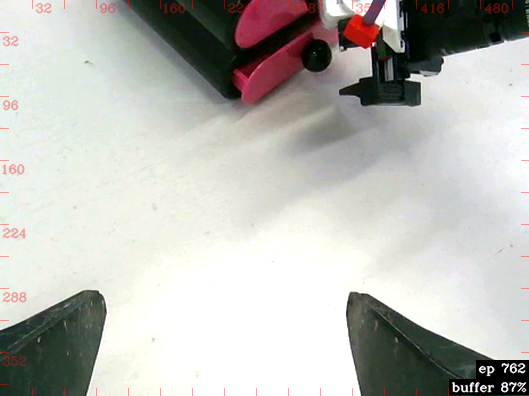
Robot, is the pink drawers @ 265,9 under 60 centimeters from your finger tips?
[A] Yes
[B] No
A
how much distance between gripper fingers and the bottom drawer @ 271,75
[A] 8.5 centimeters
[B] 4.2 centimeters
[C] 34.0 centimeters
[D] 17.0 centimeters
C
